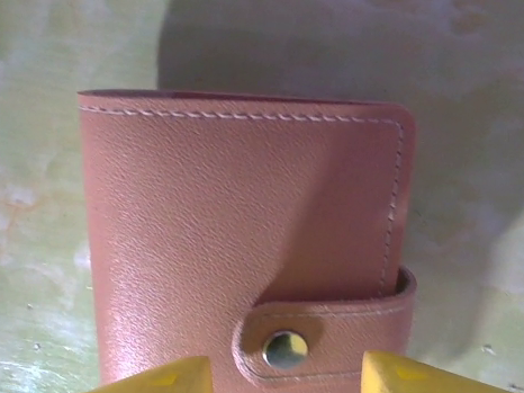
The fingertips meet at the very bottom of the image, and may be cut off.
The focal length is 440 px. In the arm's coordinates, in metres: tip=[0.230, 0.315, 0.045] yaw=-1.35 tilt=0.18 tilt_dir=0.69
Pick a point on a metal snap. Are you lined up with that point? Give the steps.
Metal snap: pixel (286, 349)
Where the gripper would land: (288, 361)
Offset right in the image: about 0.000 m
Offset up in the image: about 0.003 m
Image right, in the arm's axes = (cos(yaw), sin(yaw)) = (cos(-1.35), sin(-1.35)) = (0.219, -0.976)
Image up, in the arm's axes = (-sin(yaw), cos(yaw)) = (0.976, 0.219)
Move = offset right * image right + offset up * image up = 0.000 * (0.219, -0.976) + 0.003 * (0.976, 0.219) = (0.003, 0.001) m
New position = tip + move = (0.230, 0.315) + (0.003, 0.001) = (0.233, 0.316) m
Distance to move = sqrt(0.003^2 + 0.001^2) = 0.003 m
Lined up (within 0.02 m)? 0.003 < 0.02, so yes
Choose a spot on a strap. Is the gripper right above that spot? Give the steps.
Strap: pixel (364, 310)
Where the gripper would land: (288, 361)
Offset right in the image: about 0.017 m
Offset up in the image: about 0.011 m
Image right, in the arm's axes = (cos(yaw), sin(yaw)) = (cos(-1.35), sin(-1.35)) = (0.219, -0.976)
Image up, in the arm's axes = (-sin(yaw), cos(yaw)) = (0.976, 0.219)
Move = offset right * image right + offset up * image up = 0.017 * (0.219, -0.976) + 0.011 * (0.976, 0.219) = (0.014, -0.014) m
New position = tip + move = (0.230, 0.315) + (0.014, -0.014) = (0.244, 0.301) m
Distance to move = sqrt(0.014^2 + (-0.014)^2) = 0.01980 m
Lined up (within 0.02 m)? 0.01980 < 0.02, so yes
